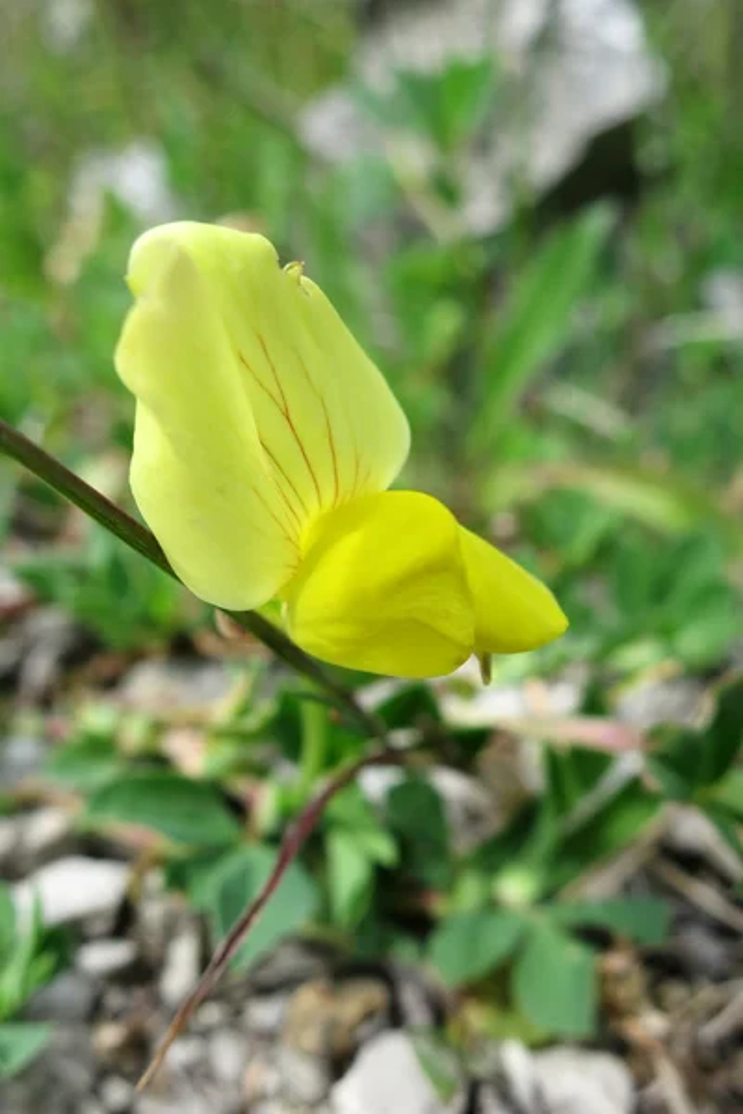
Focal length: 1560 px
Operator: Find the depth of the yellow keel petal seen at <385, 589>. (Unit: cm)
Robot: 8.4 cm
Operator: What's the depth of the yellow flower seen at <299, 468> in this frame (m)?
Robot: 0.087 m
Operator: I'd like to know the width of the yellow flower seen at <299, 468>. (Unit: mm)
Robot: 15 mm
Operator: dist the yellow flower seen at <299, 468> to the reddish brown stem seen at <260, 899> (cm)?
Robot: 2.4 cm
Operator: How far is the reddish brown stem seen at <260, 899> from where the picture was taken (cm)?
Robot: 8.8 cm
